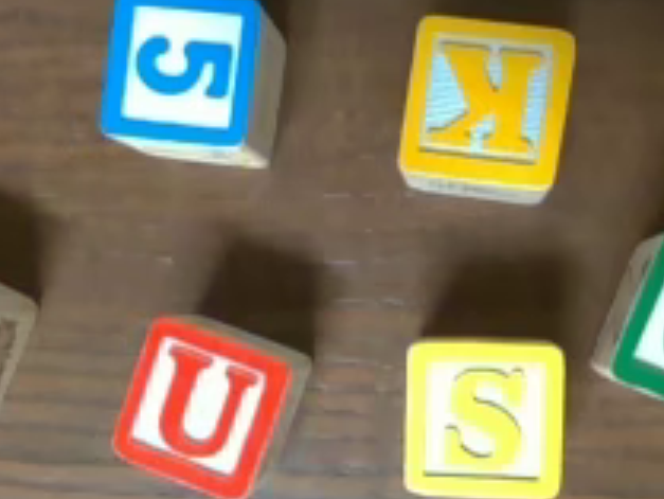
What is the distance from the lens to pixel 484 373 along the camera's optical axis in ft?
0.65

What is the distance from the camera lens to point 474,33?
20.2 centimetres

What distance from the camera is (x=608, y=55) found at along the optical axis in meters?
0.23

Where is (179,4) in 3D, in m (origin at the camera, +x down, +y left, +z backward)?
(-0.048, 0.030, -0.209)

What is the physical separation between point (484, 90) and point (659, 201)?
5.2 cm

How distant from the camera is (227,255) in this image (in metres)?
0.24

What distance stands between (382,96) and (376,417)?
71 millimetres

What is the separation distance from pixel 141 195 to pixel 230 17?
5.1 centimetres

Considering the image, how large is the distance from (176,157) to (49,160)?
3.1 centimetres

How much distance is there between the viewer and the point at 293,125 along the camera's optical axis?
236 millimetres

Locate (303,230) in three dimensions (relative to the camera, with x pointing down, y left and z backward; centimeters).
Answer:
(-0.4, 0.6, -23.4)

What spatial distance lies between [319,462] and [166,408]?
0.141ft

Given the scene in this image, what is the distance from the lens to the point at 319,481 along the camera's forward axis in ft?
0.76

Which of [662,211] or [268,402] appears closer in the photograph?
[268,402]

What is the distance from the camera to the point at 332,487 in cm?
23.0

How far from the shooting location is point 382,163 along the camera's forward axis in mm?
233

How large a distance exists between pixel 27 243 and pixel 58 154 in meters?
0.02

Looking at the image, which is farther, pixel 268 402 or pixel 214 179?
pixel 214 179

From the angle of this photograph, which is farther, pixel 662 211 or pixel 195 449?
pixel 662 211

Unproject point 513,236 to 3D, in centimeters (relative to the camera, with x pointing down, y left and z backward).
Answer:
(-0.2, -3.9, -22.8)

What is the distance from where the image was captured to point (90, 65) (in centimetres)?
24.3
